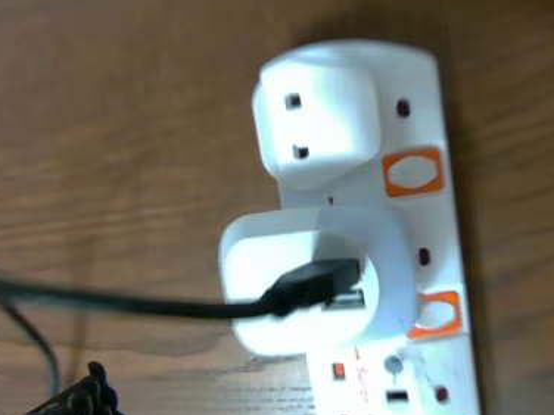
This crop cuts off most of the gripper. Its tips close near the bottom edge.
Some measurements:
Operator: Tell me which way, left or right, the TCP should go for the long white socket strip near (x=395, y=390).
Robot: Horizontally, the long white socket strip near (x=395, y=390) is offset from the gripper to the right.
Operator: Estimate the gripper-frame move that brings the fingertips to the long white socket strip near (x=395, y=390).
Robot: In the end effector's own frame, reaching the long white socket strip near (x=395, y=390) takes a move of 0.021 metres to the right, 0.063 metres down and 0.070 metres forward.
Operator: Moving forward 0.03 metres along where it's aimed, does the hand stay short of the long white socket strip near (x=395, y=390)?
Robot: Yes
